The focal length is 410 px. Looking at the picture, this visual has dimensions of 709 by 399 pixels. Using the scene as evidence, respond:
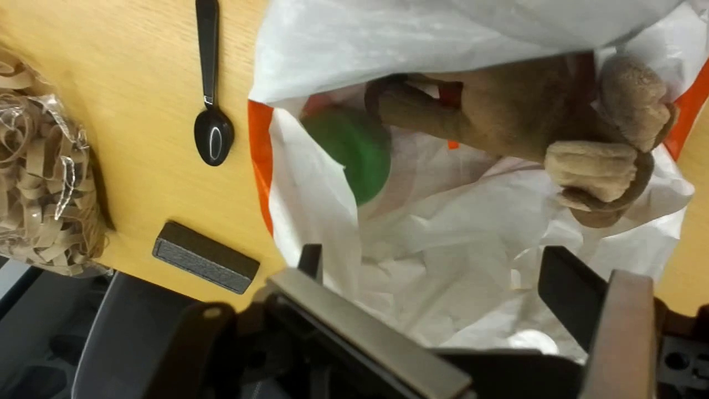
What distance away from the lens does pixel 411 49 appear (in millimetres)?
141

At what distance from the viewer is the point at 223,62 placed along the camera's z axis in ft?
1.095

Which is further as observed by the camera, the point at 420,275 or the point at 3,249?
the point at 3,249

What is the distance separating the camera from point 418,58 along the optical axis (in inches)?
5.66

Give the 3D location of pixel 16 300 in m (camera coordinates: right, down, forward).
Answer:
(-2.028, 0.587, 2.427)

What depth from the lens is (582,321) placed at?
13.3 centimetres

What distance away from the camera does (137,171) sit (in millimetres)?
459

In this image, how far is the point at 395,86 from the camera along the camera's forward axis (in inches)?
10.39

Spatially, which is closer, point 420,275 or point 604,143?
point 604,143

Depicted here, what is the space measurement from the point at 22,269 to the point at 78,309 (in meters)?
0.535

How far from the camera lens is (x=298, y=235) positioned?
0.204 meters

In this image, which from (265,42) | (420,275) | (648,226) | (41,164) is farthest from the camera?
(41,164)

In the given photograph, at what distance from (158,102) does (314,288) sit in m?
0.340

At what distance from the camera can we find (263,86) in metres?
0.175

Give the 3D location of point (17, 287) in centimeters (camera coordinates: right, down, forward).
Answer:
(-199.8, 50.8, 239.9)

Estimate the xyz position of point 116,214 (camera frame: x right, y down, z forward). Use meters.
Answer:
(-0.312, 0.016, 0.529)

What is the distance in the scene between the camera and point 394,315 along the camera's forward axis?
0.236 meters

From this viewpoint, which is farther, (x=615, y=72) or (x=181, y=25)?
(x=181, y=25)

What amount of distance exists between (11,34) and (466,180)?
0.416m

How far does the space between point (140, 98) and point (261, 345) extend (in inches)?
13.87

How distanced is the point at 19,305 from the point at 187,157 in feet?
9.291

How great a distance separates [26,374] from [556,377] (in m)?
3.378

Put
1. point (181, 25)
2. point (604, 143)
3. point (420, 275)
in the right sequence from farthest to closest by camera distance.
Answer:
point (181, 25) > point (420, 275) > point (604, 143)
